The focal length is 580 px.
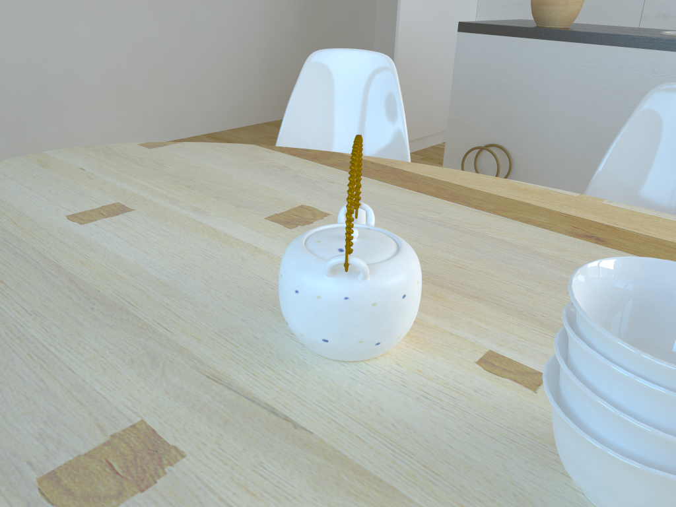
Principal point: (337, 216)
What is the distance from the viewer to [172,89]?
4021mm

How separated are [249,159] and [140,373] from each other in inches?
28.4

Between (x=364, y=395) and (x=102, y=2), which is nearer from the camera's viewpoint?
(x=364, y=395)

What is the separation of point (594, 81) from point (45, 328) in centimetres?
202

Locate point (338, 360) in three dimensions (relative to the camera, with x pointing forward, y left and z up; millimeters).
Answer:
(582, -1, -143)

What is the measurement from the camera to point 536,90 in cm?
225

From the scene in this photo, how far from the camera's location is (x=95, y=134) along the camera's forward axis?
12.1 ft

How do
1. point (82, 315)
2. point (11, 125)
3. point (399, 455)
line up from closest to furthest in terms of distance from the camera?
point (399, 455) → point (82, 315) → point (11, 125)

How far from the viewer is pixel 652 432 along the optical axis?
35cm

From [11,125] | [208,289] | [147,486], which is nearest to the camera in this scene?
[147,486]

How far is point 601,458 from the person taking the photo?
38 cm

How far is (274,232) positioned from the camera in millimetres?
874

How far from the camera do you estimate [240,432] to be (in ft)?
1.59

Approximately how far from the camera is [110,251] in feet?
2.60

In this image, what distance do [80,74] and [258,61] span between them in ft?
4.69

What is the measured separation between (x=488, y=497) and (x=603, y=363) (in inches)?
5.7

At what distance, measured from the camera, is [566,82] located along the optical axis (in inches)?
85.2

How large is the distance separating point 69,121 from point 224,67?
1.22 m

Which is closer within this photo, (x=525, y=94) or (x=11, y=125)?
(x=525, y=94)

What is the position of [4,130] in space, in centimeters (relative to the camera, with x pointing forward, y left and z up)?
(327, 186, 48)

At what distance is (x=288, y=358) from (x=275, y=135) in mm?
3908

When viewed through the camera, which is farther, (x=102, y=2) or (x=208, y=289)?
(x=102, y=2)

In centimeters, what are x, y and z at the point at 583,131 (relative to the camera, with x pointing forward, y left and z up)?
(217, -91, 32)
